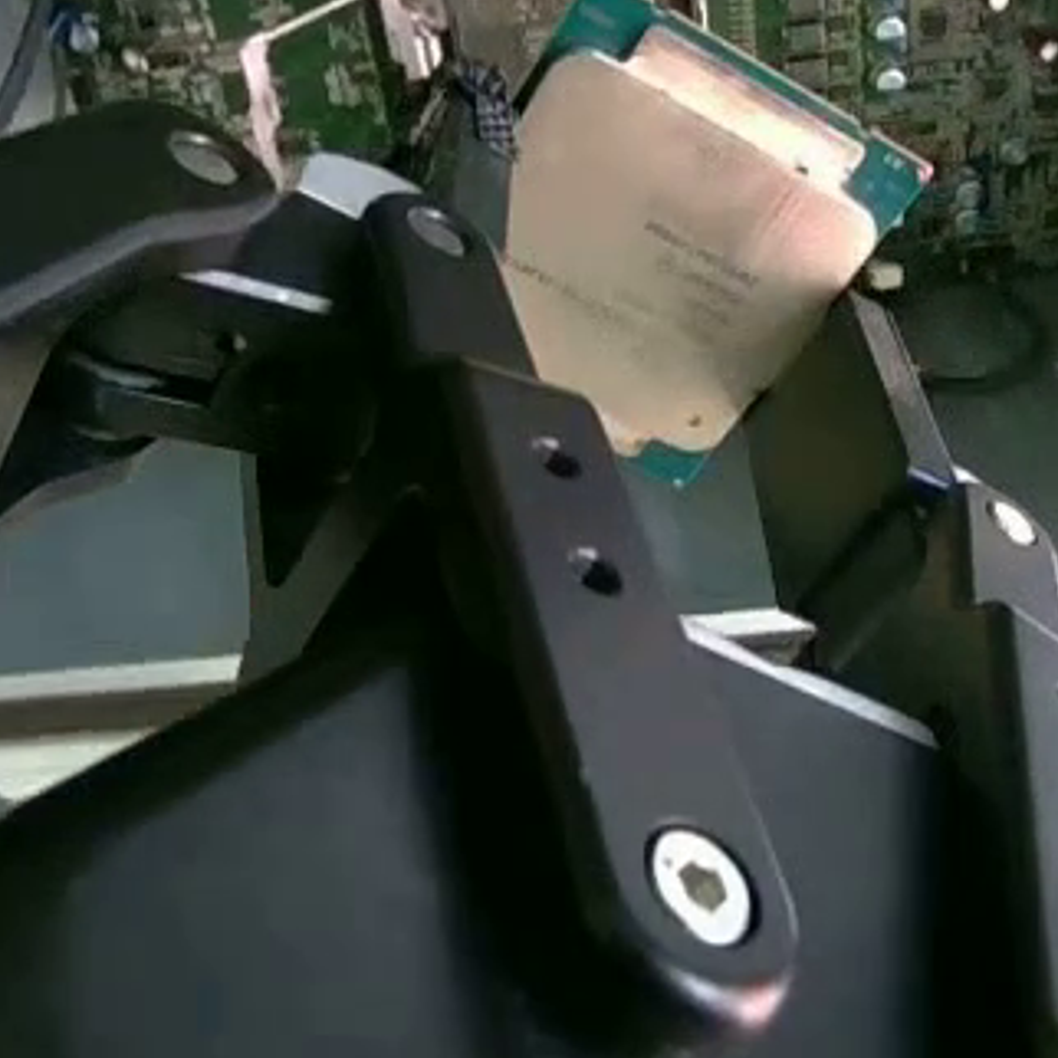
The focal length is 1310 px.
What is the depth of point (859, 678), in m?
0.120
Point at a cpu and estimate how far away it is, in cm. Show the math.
Location: (681, 238)
Opposite edges: (513, 145), (813, 328)
Size in pixels = sqrt((813 - 513)**2 + (328 - 145)**2) = 351 px
True size ~ 4.3 cm
Distance from the camera = focal length * true size / size in pixels = 1310 * 4.3 / 351 = 16.0 cm
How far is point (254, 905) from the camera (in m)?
0.061
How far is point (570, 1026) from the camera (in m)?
0.062
